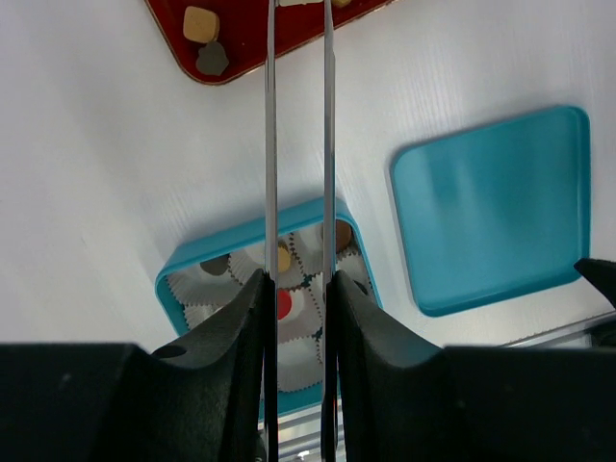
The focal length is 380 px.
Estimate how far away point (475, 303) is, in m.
0.407
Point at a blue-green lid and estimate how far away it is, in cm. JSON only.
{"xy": [493, 199], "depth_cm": 37.0}
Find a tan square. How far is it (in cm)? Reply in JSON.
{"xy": [202, 23], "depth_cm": 29.4}
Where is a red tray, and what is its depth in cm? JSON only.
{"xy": [243, 36], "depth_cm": 30.8}
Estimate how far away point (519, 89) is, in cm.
33.5
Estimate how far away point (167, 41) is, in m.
0.295
